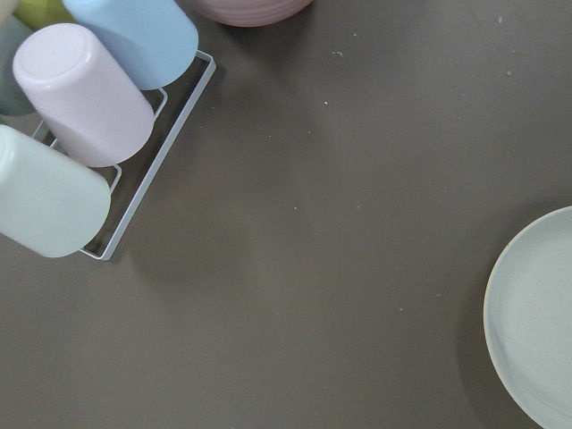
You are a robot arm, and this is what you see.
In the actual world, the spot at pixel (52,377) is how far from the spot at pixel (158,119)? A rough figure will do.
27 cm

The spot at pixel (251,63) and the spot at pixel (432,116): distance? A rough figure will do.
19 cm

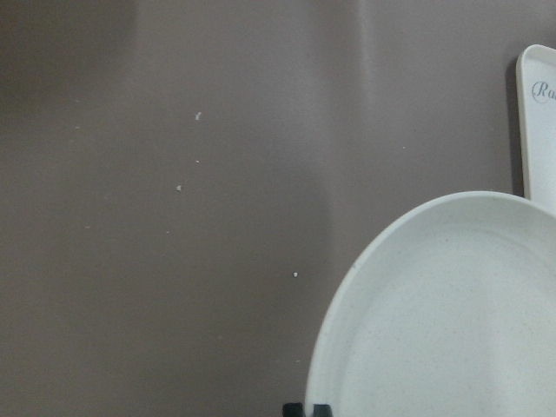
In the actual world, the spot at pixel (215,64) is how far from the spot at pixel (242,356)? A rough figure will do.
22 cm

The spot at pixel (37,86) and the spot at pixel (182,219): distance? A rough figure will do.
13 cm

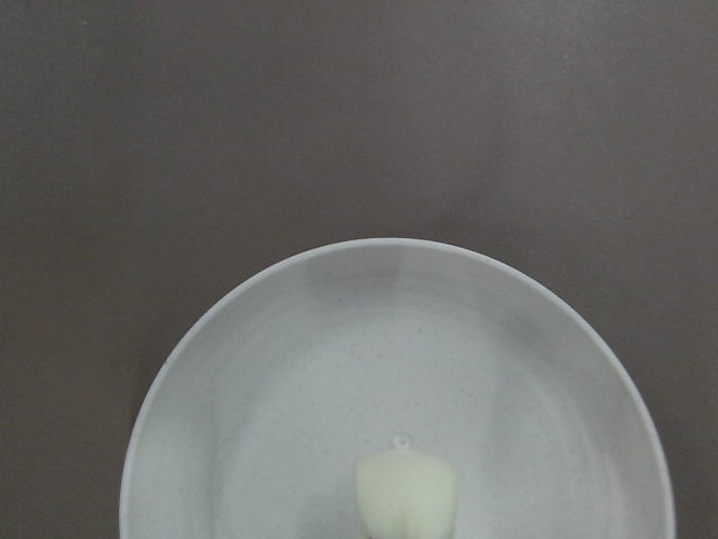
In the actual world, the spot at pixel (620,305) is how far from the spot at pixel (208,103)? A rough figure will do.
20 cm

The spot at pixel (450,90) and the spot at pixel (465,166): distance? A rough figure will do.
4 cm

